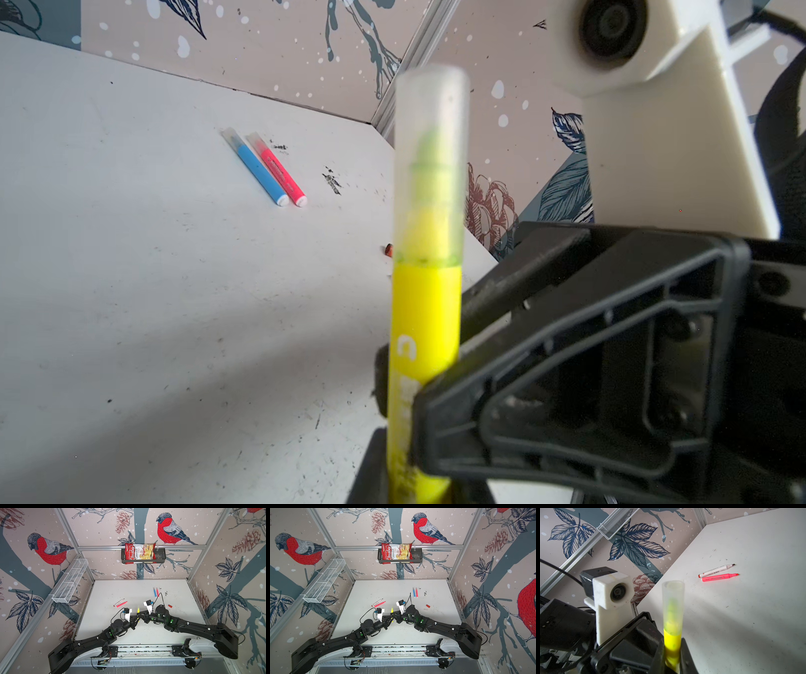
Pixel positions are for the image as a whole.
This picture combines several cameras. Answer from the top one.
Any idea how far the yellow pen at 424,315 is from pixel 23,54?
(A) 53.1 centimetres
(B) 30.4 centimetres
A
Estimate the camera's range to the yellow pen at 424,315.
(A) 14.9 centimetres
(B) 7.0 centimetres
B
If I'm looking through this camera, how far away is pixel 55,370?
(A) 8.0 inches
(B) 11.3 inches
A
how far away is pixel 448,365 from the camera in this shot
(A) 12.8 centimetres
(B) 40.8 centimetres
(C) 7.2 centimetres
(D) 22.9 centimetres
C
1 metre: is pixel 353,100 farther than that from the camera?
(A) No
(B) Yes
A
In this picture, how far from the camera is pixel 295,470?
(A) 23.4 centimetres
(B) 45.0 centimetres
A
